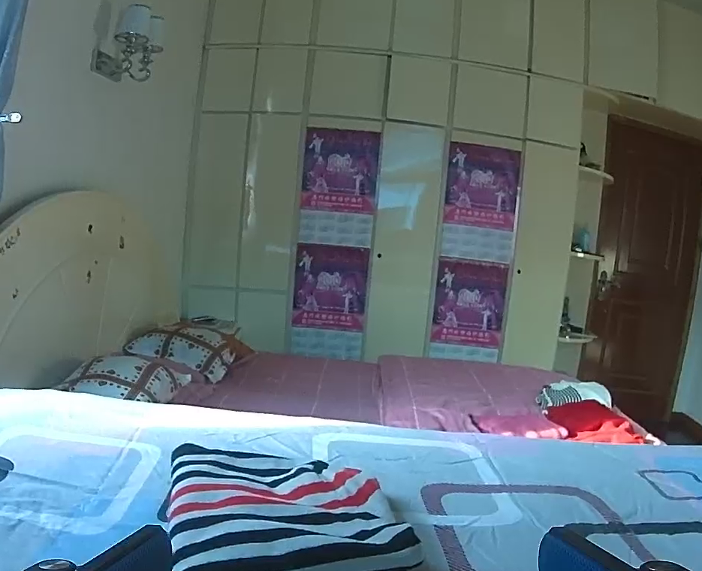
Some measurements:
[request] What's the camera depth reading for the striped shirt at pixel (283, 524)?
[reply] 0.49 metres
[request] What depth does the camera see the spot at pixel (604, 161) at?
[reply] 3.41 metres
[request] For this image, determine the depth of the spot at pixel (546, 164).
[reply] 2.96 metres
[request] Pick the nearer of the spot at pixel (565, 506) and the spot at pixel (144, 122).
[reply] The spot at pixel (565, 506)
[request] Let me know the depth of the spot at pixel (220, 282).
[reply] 3.05 metres
